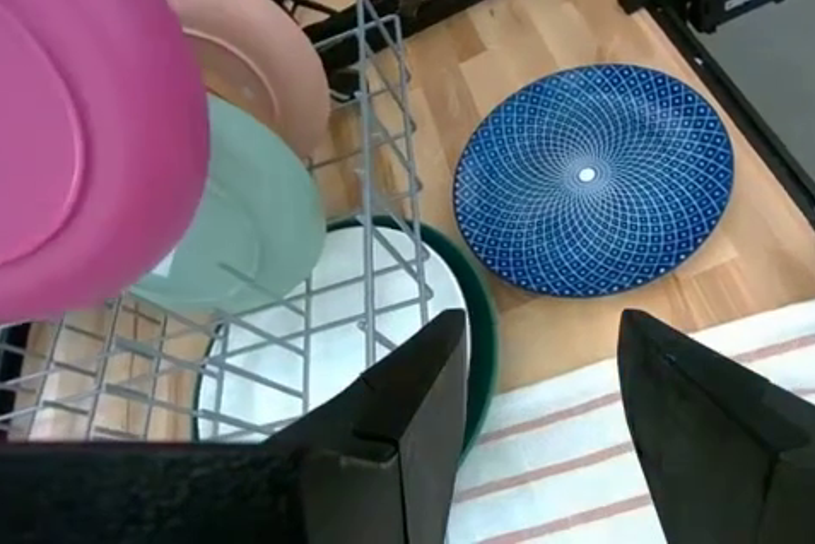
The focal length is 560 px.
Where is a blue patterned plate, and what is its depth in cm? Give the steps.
Pixel: (593, 178)
Edge pixels: (455, 181), (732, 181)
Size in pixels = 732 - 455 = 277 px
Physical size ~ 21.2 cm
Depth = focal length * physical size / size in pixels = 560 * 21.2 / 277 = 42.9 cm
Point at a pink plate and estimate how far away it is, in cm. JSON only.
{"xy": [69, 101], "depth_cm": 20.0}
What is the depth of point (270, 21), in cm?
41.0
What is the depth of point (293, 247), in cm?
36.1
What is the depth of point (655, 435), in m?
0.087
